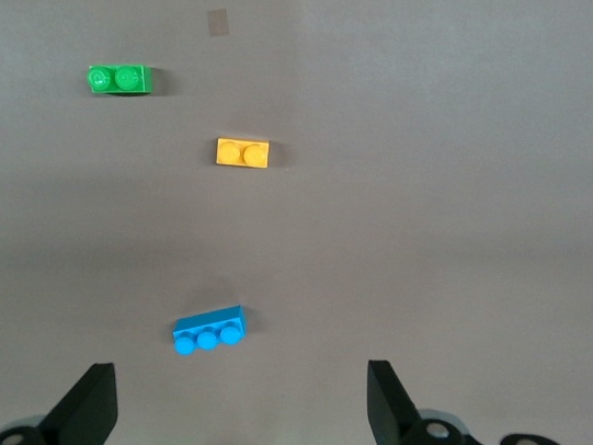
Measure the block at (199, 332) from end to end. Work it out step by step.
Actual size ~ 9.8 cm
Edges: (174, 339), (245, 322)
Size in pixels = sqrt((245 - 174)**2 + (339 - 322)**2) = 73 px
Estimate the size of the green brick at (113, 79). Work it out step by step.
Actual size ~ 7.1 cm
Edges: (88, 79), (151, 79)
Size in pixels = 151 - 88 = 63 px
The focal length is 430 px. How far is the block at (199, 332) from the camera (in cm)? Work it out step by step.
Distance = focal length * actual size / size in pixels = 430 * 9.8 / 73 = 57.7 cm
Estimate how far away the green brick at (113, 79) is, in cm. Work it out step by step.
Distance = focal length * actual size / size in pixels = 430 * 7.1 / 63 = 48.5 cm
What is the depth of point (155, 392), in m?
0.644
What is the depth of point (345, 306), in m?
0.616
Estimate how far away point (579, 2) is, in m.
0.523
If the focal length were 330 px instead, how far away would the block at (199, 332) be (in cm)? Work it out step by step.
Distance = focal length * actual size / size in pixels = 330 * 9.8 / 73 = 44.3 cm
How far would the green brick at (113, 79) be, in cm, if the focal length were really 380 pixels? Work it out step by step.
Distance = focal length * actual size / size in pixels = 380 * 7.1 / 63 = 42.8 cm
